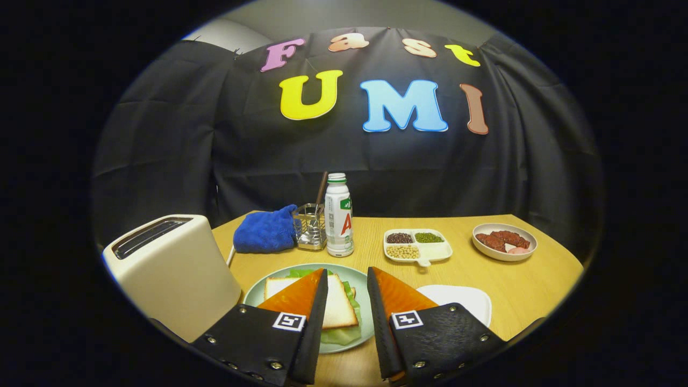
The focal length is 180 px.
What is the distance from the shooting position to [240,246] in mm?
360

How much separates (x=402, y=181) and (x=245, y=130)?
805mm

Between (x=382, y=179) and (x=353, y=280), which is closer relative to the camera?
(x=353, y=280)

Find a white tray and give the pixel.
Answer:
[461, 300]

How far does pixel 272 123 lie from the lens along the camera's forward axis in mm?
691

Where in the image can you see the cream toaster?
(171, 271)

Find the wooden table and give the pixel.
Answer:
(516, 279)

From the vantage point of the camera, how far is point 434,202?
0.69 metres

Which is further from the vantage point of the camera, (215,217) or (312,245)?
(215,217)

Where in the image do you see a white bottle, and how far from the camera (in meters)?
(339, 215), 0.356 meters

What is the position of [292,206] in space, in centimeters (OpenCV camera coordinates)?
(-16.7, 2.1, 49.4)

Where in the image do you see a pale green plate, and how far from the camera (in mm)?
[256, 294], 206 mm

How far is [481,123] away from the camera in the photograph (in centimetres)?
56.4

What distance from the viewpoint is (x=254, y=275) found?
0.29m

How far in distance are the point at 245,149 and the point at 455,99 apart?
1043 mm

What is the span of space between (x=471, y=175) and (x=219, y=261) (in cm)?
88.6

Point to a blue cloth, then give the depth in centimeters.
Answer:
(267, 229), 39.8 centimeters

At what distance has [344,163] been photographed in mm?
700

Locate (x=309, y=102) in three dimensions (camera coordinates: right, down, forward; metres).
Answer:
(-0.179, -0.501, 0.655)

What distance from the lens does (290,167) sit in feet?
2.41

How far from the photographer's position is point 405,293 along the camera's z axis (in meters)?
0.09

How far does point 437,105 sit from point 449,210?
53.9cm

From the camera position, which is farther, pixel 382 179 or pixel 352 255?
pixel 382 179
